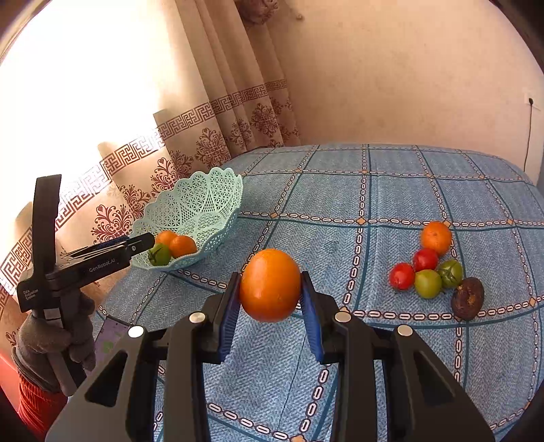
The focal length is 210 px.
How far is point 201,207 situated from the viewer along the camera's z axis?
37.3 cm

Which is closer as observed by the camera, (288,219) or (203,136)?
(288,219)

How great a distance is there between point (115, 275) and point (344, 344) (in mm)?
445

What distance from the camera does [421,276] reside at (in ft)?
0.509

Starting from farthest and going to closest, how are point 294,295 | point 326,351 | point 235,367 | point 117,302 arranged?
point 117,302 → point 235,367 → point 294,295 → point 326,351

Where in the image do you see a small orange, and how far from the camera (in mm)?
(436, 238), 171 mm

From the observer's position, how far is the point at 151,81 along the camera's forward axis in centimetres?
42.0

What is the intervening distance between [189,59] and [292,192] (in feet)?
1.588

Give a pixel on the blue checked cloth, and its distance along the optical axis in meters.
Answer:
(374, 190), 0.295 meters

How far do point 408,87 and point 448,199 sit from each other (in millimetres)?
850

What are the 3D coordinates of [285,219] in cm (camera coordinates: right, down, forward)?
(2.2, -0.7, 29.8)

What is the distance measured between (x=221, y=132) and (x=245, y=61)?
307mm

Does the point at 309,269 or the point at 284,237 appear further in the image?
the point at 284,237

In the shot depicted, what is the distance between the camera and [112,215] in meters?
0.314

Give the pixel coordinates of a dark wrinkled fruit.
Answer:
(467, 298)

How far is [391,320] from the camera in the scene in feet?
0.512

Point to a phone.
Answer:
(110, 335)

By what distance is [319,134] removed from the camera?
105.3cm

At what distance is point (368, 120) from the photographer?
0.890 metres

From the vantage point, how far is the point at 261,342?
175 millimetres

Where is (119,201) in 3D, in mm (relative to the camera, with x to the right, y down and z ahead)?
(-288, -44, 325)
